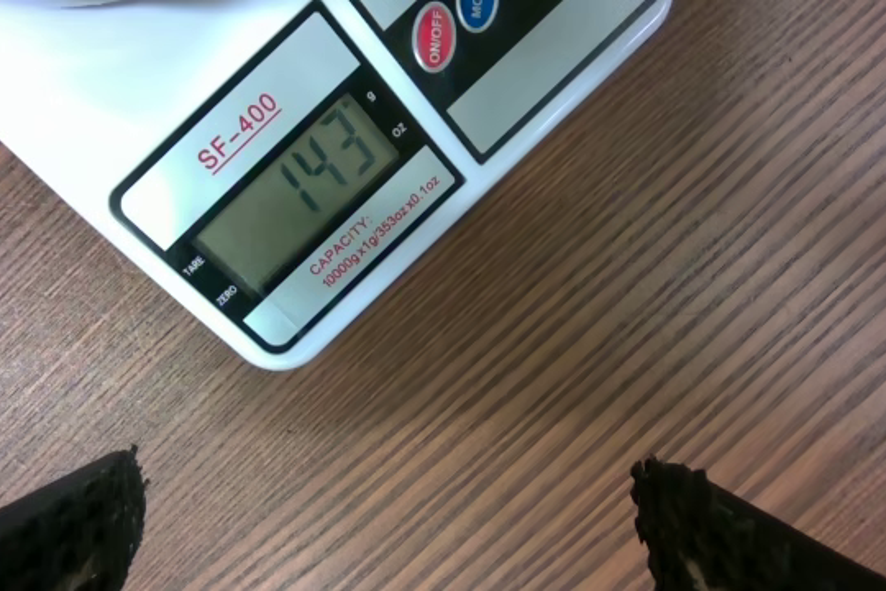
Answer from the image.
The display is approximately 1.9 centimetres in width.
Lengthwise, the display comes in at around 5.0 centimetres.
